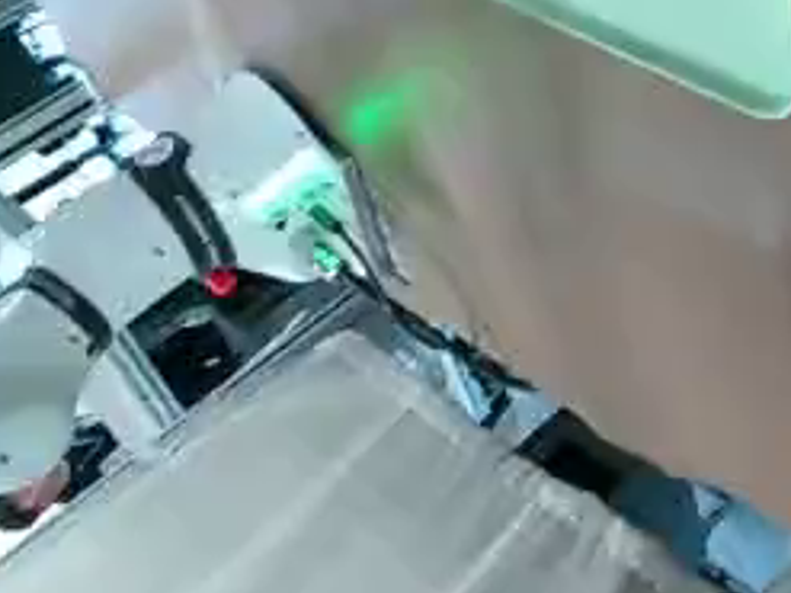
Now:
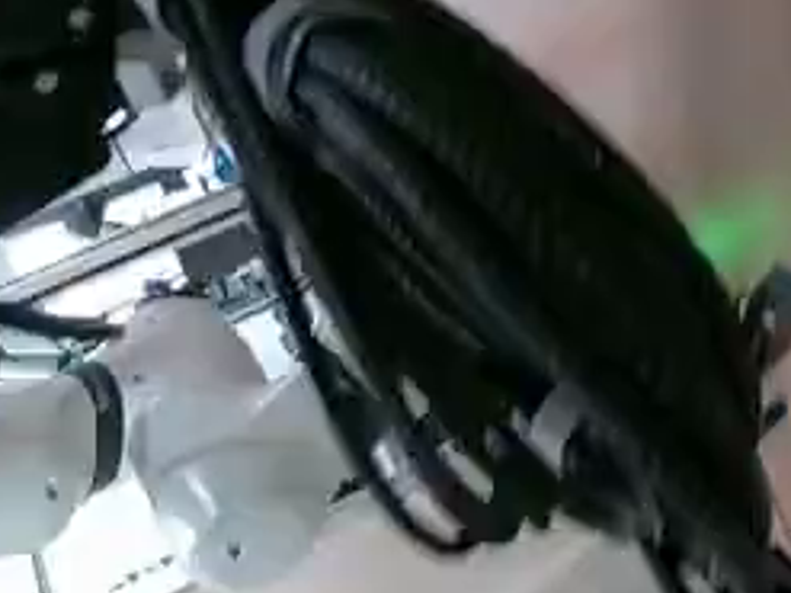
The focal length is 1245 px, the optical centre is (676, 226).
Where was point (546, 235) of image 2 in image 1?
moved
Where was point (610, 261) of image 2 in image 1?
moved
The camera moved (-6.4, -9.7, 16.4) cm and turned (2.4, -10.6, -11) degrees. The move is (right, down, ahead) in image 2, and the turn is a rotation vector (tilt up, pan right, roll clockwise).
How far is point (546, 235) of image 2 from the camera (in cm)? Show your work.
Match in image 1: it moved, so can't triangulate
Depth ≈ 20.5 cm
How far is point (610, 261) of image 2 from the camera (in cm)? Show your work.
Match in image 1: it moved, so can't triangulate
Depth ≈ 20.7 cm
